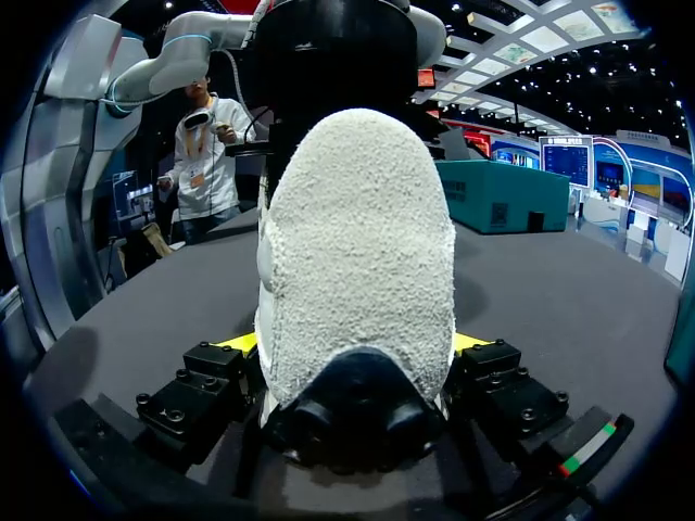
[INFO] the surface at [180, 169] → the surface at [400, 230] length (centimetres): 140.6
[INFO] the surface at [210, 368] → the surface at [210, 276] length (centimetres): 24.3
[INFO] the surface at [404, 197] → the surface at [503, 351] length (centimetres): 6.9
[INFO] estimated depth of the surface at [445, 292] (centimetres): 6.3
[INFO] nearer to lens (the surface at [180, 169] / the surface at [404, 197]): surface at [404, 197]
